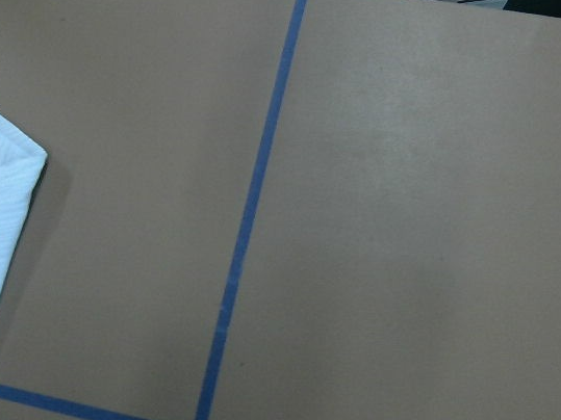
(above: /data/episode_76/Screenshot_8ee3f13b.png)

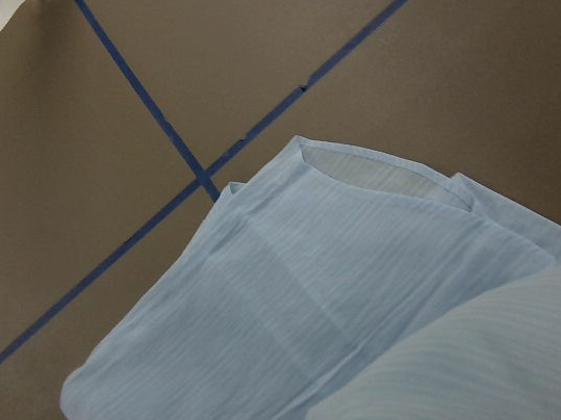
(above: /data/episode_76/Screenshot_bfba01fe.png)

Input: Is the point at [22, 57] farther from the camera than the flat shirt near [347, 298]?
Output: yes
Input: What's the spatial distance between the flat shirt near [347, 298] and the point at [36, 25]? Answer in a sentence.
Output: The vector from the flat shirt near [347, 298] to the point at [36, 25] has a length of 54.3 cm.
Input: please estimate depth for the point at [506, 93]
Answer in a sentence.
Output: Looking through the camera, the point at [506, 93] is about 37.2 cm away.
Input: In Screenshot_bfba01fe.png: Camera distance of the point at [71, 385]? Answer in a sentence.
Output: The range from the camera to the point at [71, 385] is 44.7 cm.
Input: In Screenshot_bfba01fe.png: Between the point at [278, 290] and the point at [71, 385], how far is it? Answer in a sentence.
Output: The real-world distance between the point at [71, 385] and the point at [278, 290] is approximately 22.0 cm.
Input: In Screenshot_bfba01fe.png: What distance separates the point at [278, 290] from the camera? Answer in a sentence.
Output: The distance from the camera to the point at [278, 290] is 39.4 cm.
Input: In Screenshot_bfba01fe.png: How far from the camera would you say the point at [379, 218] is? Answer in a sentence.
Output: The camera is separated from the point at [379, 218] by 38.1 cm.
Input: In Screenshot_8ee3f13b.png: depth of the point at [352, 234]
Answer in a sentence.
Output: The estimated depth of the point at [352, 234] from the camera is 38.4 cm.
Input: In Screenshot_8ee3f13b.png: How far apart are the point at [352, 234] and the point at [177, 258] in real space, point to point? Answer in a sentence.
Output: The point at [352, 234] and the point at [177, 258] are 14.1 cm apart.
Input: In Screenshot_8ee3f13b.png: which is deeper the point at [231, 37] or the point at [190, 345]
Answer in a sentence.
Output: Comparing the point at [190, 345] and the point at [231, 37], the more distant object is the point at [231, 37].
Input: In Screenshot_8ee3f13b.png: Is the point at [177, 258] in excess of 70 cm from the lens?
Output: no
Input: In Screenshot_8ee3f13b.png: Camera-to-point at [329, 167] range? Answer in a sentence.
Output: The camera sees the point at [329, 167] at a depth of 39.9 cm.
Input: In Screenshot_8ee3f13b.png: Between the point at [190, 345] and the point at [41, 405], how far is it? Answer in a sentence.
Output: As the crow flies, the point at [41, 405] to the point at [190, 345] is 11.9 cm.
